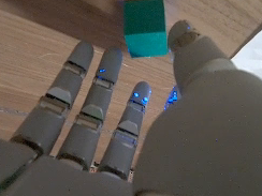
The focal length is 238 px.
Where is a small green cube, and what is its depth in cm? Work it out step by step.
Location: (145, 26)
Edges: (124, 29), (165, 25)
Size in pixels = sqrt((165 - 124)^2 + (29 - 25)^2) = 41 px
Real size: about 2.6 cm
Distance = focal length * real size / size in pixels = 238 * 2.6 / 41 = 15.1 cm
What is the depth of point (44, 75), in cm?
24.4
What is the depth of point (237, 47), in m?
0.20
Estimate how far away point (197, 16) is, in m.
0.17
